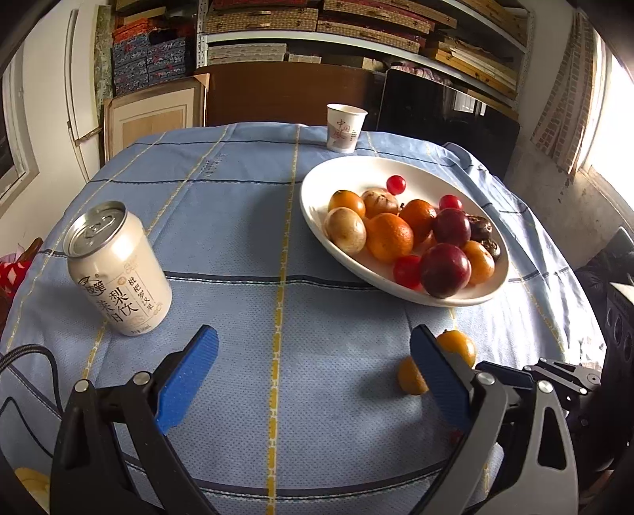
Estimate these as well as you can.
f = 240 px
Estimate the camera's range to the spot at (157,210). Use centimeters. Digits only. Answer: 25.2
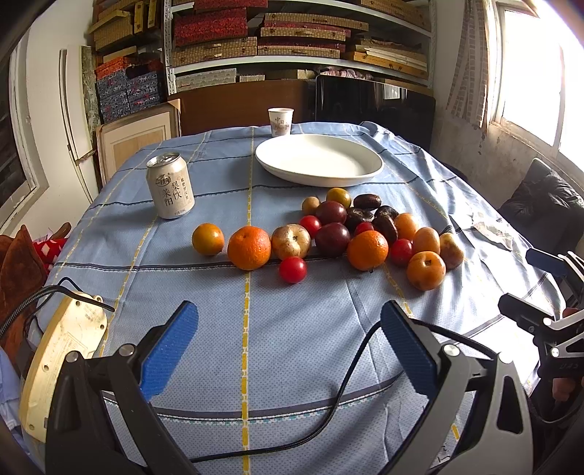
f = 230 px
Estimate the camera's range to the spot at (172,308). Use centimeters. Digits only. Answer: 19.7
